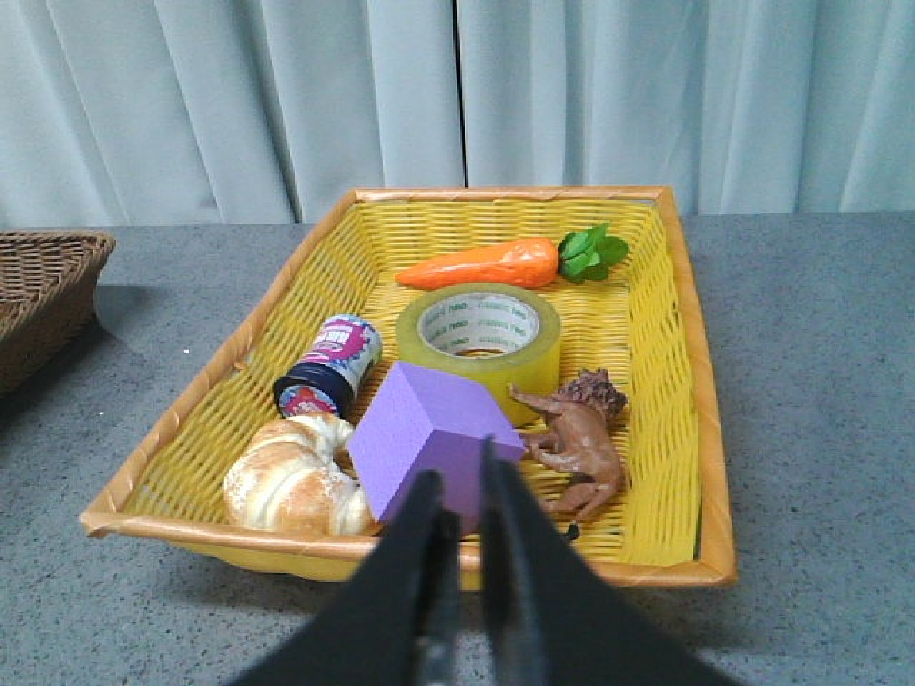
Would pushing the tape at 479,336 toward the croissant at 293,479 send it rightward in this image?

no

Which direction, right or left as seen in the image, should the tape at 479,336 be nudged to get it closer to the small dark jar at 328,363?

left

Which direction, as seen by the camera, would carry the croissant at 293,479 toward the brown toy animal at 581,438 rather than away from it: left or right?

right

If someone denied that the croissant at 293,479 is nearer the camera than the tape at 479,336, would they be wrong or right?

wrong

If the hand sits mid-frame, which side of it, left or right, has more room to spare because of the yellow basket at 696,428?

left

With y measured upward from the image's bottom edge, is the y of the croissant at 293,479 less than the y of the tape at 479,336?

yes

